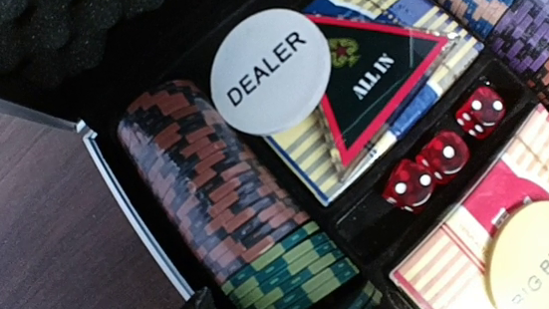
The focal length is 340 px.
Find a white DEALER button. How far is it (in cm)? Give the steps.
Pixel: (273, 62)
Edge pixels: (224, 118), (316, 26)
Span in pixels = √((316 - 224)² + (118 - 26)²) = 130 px
Physical span ≈ 4.6 cm
Distance from the camera = focal length · physical span / span in pixels = 340 · 4.6 / 130 = 12.0 cm
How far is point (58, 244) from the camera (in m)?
0.15
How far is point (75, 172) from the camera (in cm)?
15.7
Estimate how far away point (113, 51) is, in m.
0.12
